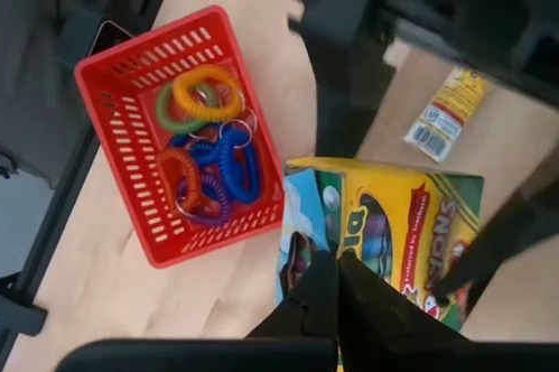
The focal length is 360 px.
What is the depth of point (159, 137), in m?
0.30
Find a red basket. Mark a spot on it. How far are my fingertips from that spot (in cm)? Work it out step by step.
Where the fingertips would meet: pixel (340, 266), depth ≈ 10.9 cm
Red basket: pixel (122, 76), depth ≈ 27.3 cm
Ahead = object depth − fingertip depth = 27.3 − 10.9 = 16.4 cm
Right of the fingertips ≈ -14.9 cm
Down from the fingertips ≈ -11.5 cm
Straight-line distance = √(ahead² + right² + down²) = √(16.4² + (-14.9)² + (-11.5)²) = 25.0 cm
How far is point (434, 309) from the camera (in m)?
0.15
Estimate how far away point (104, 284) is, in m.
0.32
